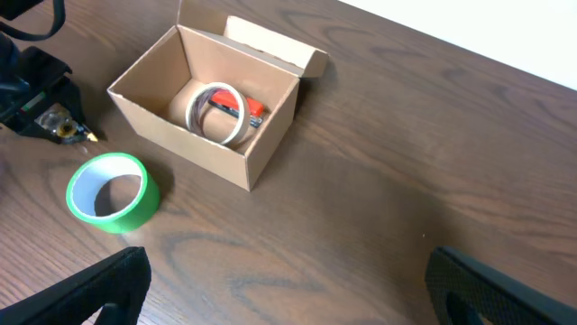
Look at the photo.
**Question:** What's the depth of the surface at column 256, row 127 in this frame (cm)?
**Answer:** 43.9 centimeters

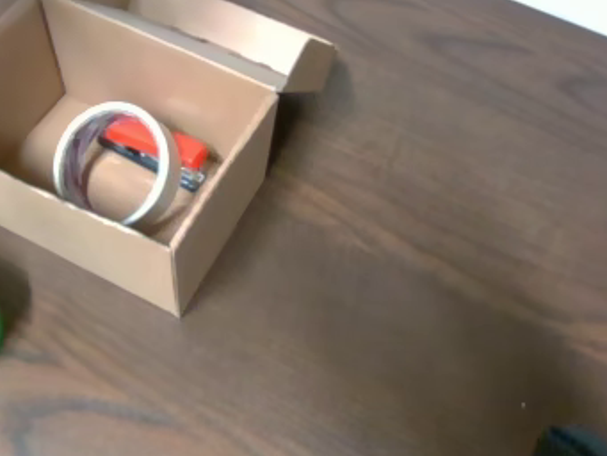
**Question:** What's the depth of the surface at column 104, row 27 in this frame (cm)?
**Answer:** 39.9 centimeters

